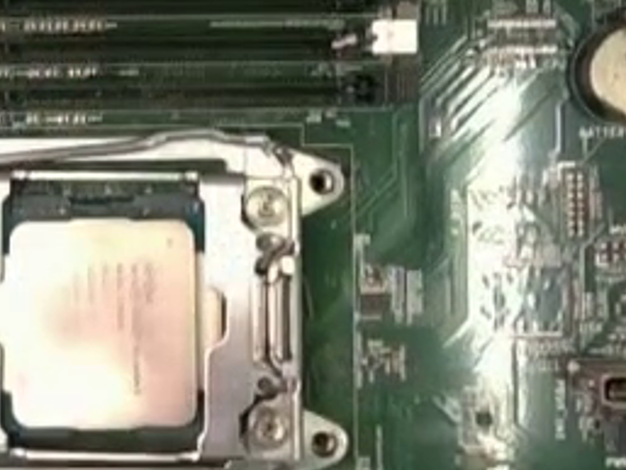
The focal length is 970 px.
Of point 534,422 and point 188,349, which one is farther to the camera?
point 534,422

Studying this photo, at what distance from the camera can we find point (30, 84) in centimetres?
19.8

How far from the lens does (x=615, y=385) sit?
0.212 metres

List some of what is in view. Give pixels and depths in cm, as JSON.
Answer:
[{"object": "green circuit board", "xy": [537, 283], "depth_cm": 22.1}, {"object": "cpu cover", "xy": [274, 327], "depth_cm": 20.5}]

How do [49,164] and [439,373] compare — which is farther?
[439,373]

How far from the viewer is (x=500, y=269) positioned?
0.219 meters

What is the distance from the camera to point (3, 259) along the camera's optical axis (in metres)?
0.195

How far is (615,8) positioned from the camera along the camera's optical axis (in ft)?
0.719

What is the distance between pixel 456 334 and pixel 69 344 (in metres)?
0.083

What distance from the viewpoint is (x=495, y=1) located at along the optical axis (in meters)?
0.215

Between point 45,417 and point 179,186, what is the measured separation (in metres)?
0.055

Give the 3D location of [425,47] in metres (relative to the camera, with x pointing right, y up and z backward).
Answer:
(0.024, 0.041, -0.213)

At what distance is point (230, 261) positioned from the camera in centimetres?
20.2

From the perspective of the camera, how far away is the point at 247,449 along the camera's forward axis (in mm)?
206

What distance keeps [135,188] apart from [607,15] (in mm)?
109

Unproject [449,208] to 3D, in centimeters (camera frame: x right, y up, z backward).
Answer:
(2.8, 0.6, -21.6)

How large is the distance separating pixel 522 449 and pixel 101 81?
12.0 cm
